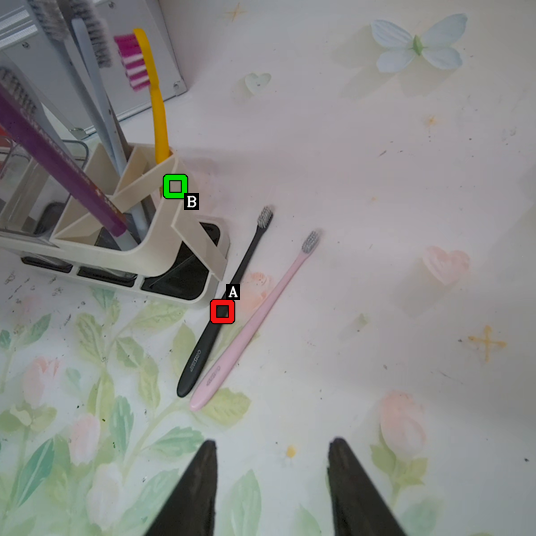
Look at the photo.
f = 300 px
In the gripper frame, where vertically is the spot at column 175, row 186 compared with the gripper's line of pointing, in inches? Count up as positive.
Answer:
1.9
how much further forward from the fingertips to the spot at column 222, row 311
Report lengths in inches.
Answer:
7.0
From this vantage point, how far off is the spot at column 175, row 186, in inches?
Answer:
8.1
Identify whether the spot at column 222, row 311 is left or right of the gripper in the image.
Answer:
left
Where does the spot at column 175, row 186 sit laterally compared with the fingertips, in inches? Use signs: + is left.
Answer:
2.7
